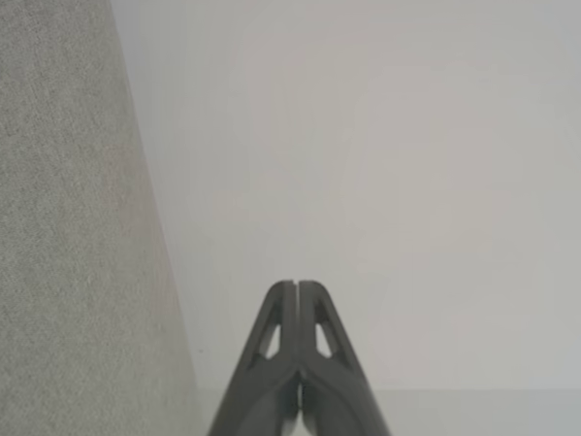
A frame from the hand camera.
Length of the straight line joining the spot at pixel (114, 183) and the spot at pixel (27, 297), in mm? They're about 108 mm apart.
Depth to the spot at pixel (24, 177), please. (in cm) The spot at pixel (24, 177) sits about 22.0 cm away.
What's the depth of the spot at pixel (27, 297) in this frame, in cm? Approximately 21.9 cm.
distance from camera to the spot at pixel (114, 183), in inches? Approximately 12.2 in.
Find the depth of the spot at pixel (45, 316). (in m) Somewhere near 0.230 m.
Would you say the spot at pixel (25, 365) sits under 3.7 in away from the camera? no
